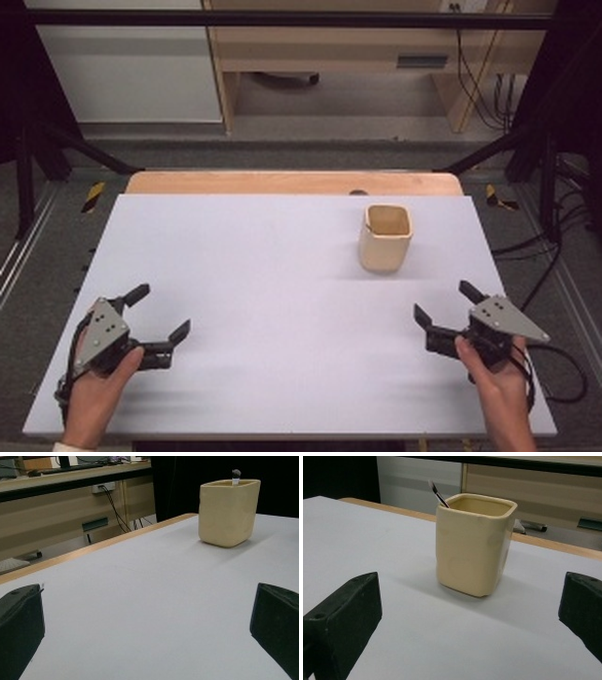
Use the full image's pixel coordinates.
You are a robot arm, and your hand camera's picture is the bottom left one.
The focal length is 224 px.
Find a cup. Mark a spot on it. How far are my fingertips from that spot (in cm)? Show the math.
Where the fingertips would meet: pixel (141, 593), depth ≈ 11.4 cm
Cup: pixel (228, 512), depth ≈ 38.1 cm
Ahead = object depth - fingertip depth = 38.1 - 11.4 = 26.7 cm
Right of the fingertips ≈ 17.2 cm
Down from the fingertips ≈ -12.3 cm
Total distance = √(ahead² + right² + down²) = √(26.7² + 17.2² + (-12.3)²) = 34.1 cm
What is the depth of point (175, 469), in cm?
137.8
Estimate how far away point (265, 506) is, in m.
1.046
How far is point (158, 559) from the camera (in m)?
0.407
